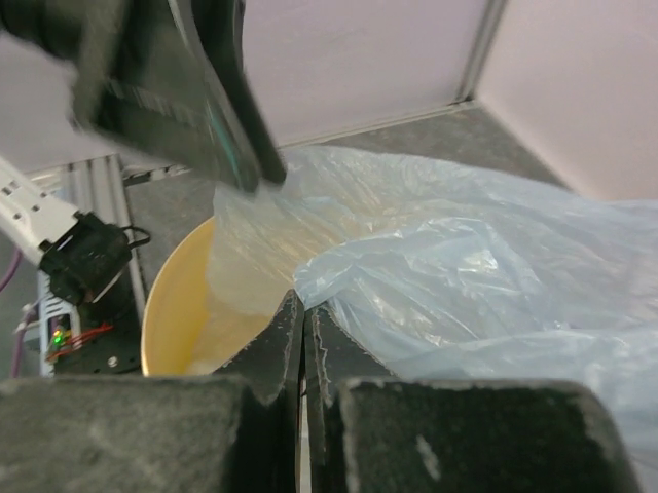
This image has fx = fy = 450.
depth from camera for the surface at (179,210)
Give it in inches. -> 26.9 in
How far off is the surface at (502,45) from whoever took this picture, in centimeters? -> 85.9 cm
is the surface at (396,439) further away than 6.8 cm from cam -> nope
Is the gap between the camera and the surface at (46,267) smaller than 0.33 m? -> nope
